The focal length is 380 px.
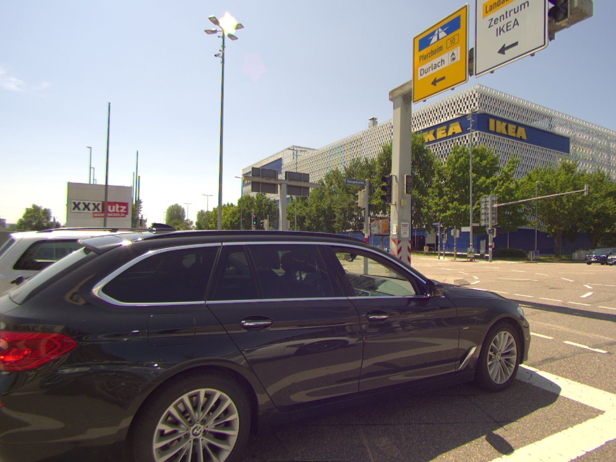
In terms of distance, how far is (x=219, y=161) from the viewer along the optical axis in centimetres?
2326

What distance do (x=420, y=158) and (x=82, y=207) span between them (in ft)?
157

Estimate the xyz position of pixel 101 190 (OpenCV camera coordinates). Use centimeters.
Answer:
(-1810, -338, 3331)

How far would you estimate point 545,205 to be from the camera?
182 feet

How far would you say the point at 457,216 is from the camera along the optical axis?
2008 inches

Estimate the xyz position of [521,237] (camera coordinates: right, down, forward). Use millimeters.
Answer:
(41985, 1287, 74389)

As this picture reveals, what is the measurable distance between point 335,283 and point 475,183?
51.8 meters

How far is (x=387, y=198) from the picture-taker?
447 inches

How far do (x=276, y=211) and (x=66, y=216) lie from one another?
18.5 metres

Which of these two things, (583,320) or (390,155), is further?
(390,155)

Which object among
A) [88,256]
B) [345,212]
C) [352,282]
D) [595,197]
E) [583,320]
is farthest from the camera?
[345,212]

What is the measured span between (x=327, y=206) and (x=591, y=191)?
44354mm

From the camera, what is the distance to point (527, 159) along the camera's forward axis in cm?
7569

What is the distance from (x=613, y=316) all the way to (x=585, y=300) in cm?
202

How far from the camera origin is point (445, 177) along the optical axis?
52.3 meters

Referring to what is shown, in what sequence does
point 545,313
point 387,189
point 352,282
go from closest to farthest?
point 352,282 → point 545,313 → point 387,189

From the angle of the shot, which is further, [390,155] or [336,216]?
[336,216]

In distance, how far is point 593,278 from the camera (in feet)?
46.3

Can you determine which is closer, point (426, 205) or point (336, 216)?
point (426, 205)

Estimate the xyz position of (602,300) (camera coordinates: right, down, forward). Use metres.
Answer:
(6.99, 1.59, 8.97)

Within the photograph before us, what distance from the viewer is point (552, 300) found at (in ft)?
29.1

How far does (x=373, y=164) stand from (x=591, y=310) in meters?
69.7

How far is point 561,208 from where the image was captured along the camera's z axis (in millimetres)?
49062
